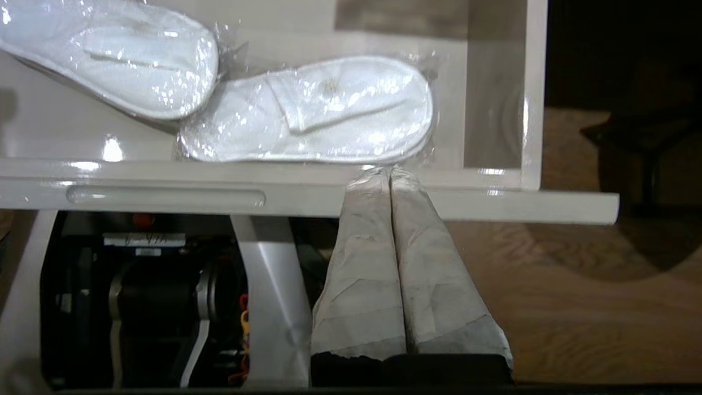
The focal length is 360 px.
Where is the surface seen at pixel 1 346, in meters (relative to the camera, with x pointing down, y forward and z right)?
(0.228, 0.556, -0.536)

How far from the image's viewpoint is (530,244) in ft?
2.619

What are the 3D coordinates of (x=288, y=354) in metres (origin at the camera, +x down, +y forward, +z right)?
(0.239, 0.549, -0.095)

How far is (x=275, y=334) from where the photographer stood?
21.65 inches

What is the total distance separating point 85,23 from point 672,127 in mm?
1076

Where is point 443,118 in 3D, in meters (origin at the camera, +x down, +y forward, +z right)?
(-0.088, 0.403, 0.104)

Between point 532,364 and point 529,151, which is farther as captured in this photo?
point 532,364

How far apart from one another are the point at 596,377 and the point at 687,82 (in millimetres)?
710

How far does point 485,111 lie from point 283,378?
0.477 meters

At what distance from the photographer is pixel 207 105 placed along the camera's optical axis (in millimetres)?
377

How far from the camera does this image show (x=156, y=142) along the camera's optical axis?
41.1cm

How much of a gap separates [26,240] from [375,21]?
24.07 inches

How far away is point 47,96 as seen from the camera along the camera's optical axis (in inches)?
16.29

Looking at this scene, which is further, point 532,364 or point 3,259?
point 532,364

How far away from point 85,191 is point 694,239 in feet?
3.670

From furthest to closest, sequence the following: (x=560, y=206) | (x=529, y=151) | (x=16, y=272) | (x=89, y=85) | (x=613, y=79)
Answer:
(x=613, y=79), (x=16, y=272), (x=89, y=85), (x=529, y=151), (x=560, y=206)

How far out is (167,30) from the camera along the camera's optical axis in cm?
37.0

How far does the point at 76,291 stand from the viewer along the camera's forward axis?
59.9 centimetres

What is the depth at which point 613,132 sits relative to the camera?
775mm

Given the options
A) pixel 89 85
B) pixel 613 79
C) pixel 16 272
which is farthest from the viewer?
pixel 613 79

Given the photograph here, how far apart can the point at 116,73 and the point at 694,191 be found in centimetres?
111.2

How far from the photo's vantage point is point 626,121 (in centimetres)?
75.5

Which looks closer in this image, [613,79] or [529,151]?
[529,151]
